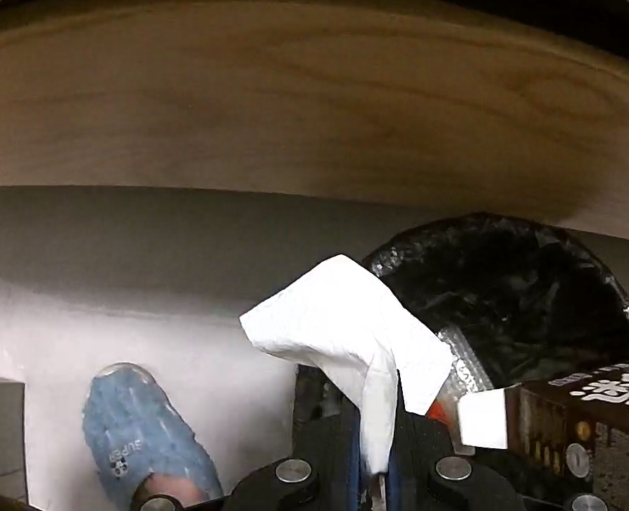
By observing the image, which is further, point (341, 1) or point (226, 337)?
point (226, 337)

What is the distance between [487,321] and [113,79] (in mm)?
374

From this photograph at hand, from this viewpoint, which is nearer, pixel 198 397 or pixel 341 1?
pixel 341 1

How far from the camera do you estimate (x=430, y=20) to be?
131 millimetres

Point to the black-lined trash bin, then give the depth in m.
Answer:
(522, 287), 0.334 m

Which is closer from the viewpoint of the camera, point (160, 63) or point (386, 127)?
point (160, 63)

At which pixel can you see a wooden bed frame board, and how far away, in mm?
(344,103), 185 mm

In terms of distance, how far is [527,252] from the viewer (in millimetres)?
292

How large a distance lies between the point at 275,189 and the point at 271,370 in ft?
0.95

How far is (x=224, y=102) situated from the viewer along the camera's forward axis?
189mm

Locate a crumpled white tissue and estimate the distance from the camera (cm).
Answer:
(344, 336), 12.0 cm

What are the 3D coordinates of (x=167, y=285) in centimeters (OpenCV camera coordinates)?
(-18.7, 3.6, 52.5)

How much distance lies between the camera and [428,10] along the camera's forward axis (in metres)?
0.13

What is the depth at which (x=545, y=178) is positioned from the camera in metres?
0.22

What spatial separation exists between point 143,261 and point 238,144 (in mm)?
362

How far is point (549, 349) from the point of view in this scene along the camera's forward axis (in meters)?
0.35

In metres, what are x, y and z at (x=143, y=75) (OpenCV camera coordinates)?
(-0.077, -0.079, 0.169)

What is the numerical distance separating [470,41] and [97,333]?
532mm

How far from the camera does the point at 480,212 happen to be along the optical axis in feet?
0.92

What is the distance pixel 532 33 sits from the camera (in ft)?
0.43
